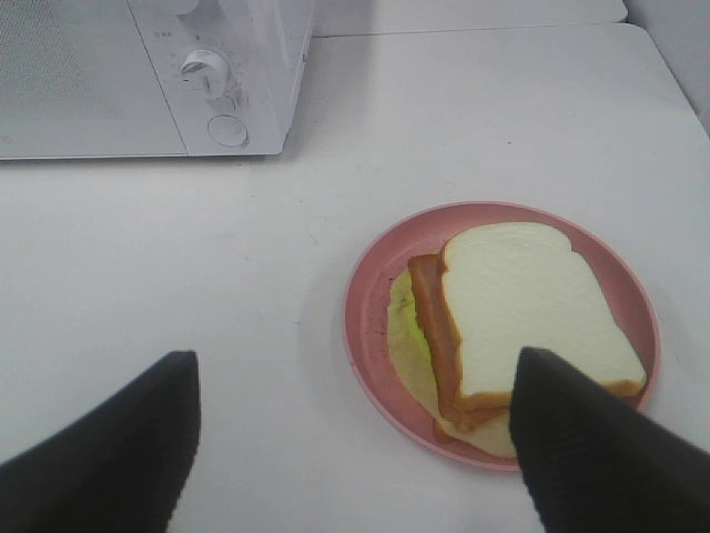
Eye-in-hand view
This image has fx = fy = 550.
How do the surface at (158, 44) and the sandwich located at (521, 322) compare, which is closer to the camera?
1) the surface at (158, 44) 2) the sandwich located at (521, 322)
2
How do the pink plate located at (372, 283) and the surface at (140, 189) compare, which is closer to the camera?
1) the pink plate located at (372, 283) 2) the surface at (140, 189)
1
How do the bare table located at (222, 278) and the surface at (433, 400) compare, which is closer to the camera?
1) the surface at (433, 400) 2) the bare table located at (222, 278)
1
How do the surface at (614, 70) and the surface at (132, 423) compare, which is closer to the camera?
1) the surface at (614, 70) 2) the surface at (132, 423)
2
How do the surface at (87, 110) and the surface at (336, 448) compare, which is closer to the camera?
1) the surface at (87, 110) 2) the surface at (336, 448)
2
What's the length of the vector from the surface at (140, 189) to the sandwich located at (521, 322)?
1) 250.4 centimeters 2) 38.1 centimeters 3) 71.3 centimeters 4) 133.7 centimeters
2
